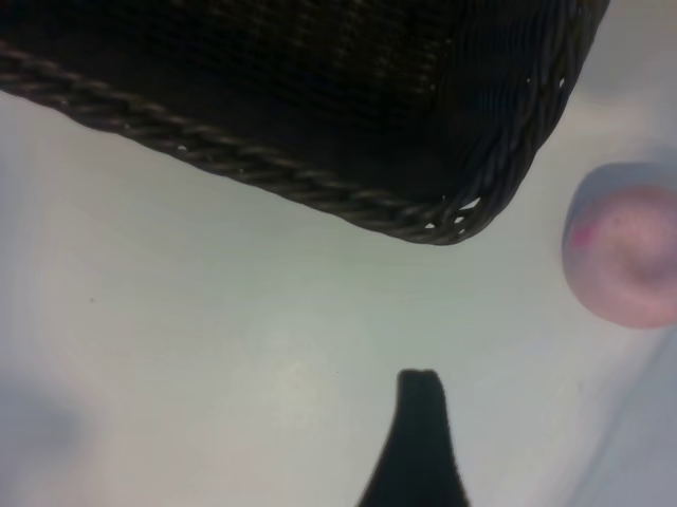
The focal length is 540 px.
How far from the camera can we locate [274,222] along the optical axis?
0.231m

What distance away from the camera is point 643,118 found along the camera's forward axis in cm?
22.0

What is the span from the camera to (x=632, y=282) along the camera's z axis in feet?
0.645

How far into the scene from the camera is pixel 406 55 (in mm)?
220

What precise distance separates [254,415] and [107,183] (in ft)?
0.389

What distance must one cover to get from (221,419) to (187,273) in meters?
0.065

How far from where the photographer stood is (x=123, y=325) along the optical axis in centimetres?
23.8

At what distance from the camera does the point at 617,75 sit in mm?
219

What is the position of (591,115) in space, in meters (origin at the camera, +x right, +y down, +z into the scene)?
(0.101, -0.051, 0.221)

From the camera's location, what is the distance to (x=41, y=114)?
235 mm

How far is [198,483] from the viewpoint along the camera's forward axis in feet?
0.780

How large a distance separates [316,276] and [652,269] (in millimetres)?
127

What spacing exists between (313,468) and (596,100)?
0.631 feet

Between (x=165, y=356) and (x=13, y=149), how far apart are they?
0.111m

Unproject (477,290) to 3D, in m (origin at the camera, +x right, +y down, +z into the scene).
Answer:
(0.056, 0.021, 0.226)

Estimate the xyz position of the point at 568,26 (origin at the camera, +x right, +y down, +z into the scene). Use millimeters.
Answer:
(62, -59, 151)

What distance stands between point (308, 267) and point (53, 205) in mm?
114

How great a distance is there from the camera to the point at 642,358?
0.224m
